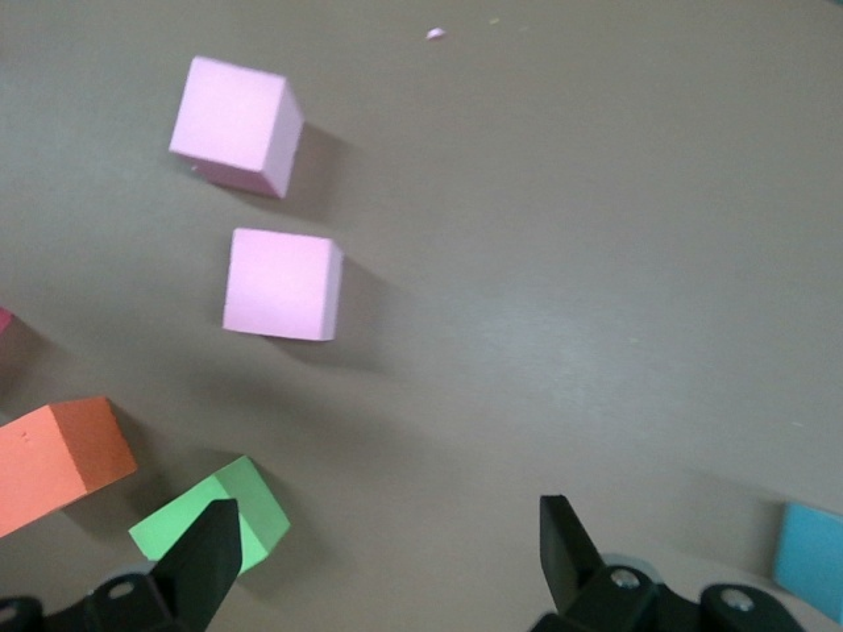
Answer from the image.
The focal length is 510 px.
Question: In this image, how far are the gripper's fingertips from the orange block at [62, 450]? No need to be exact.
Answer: approx 0.25 m

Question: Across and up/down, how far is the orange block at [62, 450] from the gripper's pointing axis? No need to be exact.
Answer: left 0.20 m and down 0.04 m

